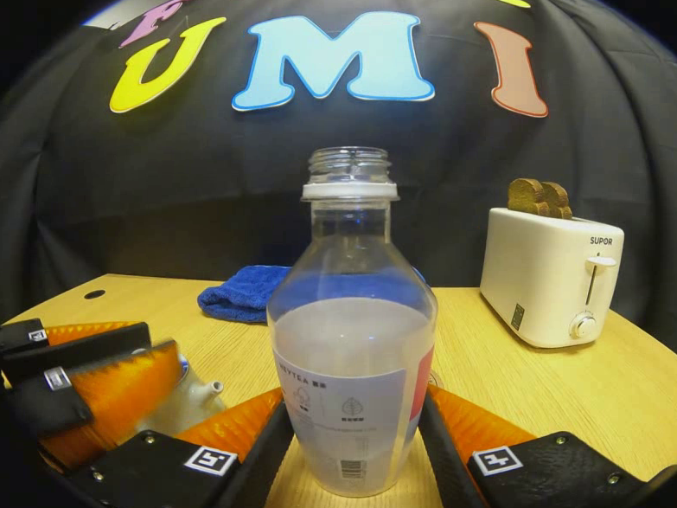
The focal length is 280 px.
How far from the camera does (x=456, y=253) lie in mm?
435

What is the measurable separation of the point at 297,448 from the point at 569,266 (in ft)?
0.938

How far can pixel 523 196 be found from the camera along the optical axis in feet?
0.919

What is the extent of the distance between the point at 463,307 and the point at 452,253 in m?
0.119

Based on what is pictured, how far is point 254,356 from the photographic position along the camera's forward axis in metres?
0.258

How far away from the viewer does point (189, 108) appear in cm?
41.0

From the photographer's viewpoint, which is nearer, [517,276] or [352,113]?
[517,276]

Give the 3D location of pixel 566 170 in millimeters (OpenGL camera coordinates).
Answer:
(437, 197, -373)

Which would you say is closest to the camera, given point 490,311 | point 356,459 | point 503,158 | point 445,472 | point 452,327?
point 445,472

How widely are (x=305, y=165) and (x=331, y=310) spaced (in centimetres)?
38.8

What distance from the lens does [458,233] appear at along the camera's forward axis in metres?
0.427

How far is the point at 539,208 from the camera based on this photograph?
24.9cm

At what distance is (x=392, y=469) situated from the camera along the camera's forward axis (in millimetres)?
96

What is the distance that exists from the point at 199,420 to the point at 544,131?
65.8 cm

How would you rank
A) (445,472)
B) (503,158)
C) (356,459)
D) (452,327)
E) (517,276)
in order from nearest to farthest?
(445,472) → (356,459) → (517,276) → (452,327) → (503,158)

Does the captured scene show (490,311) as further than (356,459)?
Yes

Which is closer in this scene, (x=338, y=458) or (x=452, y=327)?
(x=338, y=458)

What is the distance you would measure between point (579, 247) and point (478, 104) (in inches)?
13.80

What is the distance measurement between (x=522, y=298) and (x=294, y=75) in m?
0.516

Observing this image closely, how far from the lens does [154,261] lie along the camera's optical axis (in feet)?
1.664

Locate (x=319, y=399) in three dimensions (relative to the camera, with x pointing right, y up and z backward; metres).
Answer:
(-0.007, -0.055, -0.080)

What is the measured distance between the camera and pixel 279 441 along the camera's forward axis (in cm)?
9.2

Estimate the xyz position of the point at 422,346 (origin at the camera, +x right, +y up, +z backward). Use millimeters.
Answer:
(28, -35, -83)
